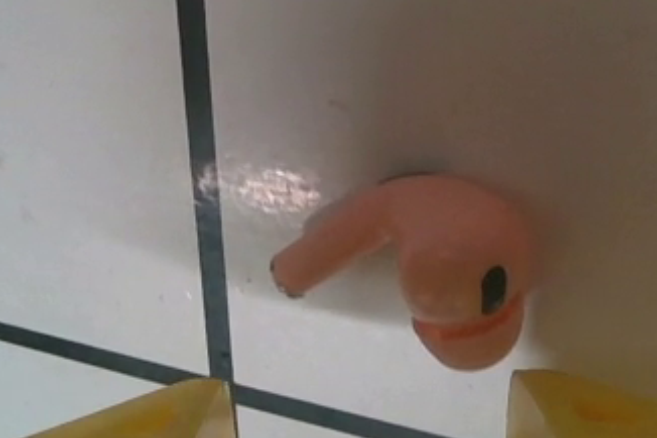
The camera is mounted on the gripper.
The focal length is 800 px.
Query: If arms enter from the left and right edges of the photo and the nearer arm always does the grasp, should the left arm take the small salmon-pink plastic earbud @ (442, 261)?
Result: no
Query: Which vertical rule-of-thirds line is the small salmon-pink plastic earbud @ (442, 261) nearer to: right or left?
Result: right
